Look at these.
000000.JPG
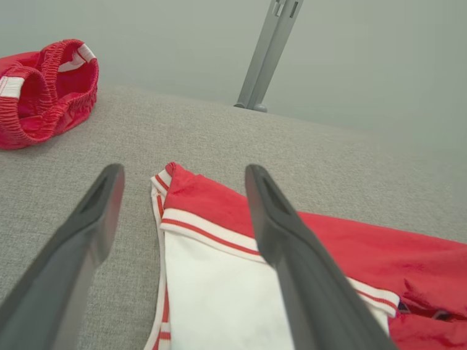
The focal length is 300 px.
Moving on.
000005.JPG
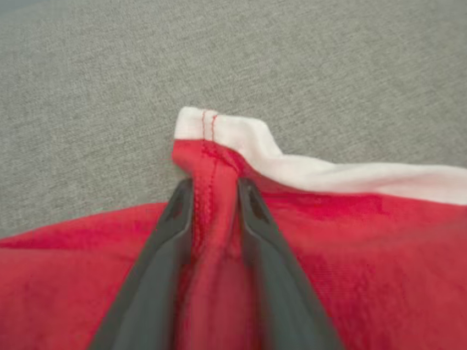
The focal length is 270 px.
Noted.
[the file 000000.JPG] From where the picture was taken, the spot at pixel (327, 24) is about 73.7 cm away.
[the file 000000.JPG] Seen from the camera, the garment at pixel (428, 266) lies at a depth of 25.5 cm.
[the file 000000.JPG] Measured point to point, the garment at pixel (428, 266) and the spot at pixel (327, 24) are 64.5 cm apart.
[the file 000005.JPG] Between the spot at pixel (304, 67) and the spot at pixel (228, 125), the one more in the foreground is the spot at pixel (228, 125).
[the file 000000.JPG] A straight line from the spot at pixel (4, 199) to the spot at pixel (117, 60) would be 56.7 cm long.
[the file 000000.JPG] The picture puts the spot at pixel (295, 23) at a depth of 72.2 cm.
